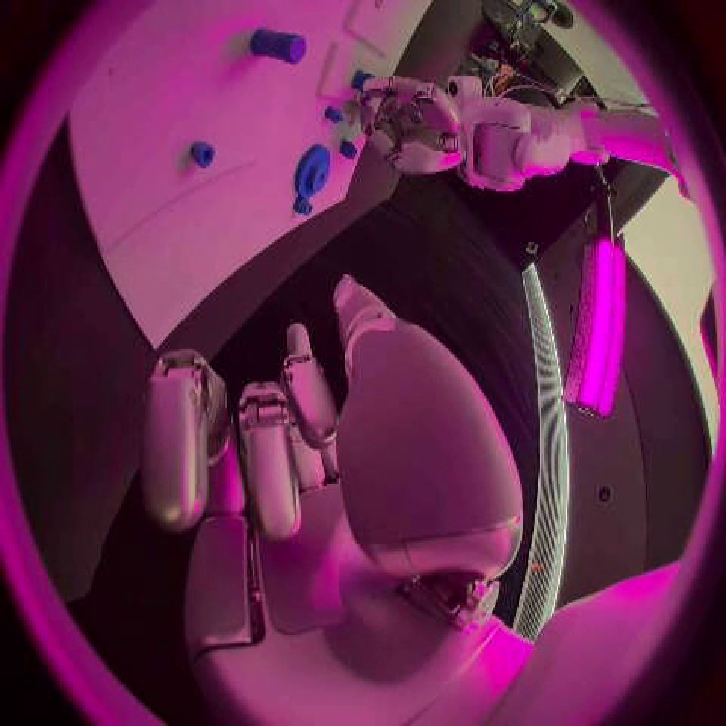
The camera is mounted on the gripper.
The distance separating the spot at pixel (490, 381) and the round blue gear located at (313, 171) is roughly 136 cm.
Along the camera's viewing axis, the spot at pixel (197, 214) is 12 cm out.
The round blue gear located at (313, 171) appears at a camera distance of 22 cm.
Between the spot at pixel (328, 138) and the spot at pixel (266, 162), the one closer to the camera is the spot at pixel (266, 162).
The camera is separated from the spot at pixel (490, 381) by 117 cm.
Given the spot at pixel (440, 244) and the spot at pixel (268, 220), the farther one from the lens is the spot at pixel (440, 244).
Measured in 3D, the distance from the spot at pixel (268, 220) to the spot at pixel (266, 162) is 7 cm.
